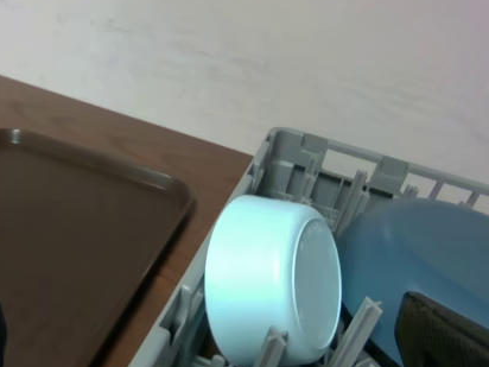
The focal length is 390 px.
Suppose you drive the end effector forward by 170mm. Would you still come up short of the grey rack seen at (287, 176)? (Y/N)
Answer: Y
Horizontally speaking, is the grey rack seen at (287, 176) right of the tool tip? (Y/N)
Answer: Y
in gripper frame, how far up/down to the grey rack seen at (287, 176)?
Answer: down: 121mm
